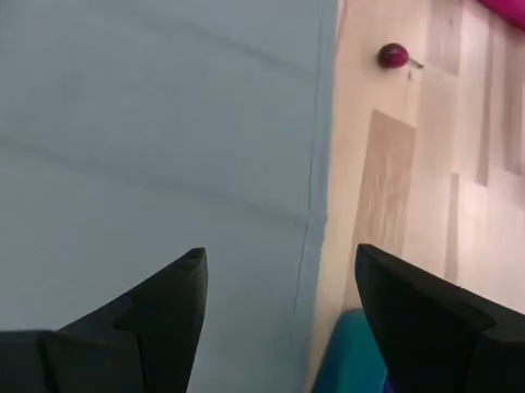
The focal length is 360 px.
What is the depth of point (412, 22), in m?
0.333
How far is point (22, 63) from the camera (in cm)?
20.6
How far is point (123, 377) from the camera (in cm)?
5.2
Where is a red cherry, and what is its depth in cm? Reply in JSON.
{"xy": [393, 55], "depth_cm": 29.6}
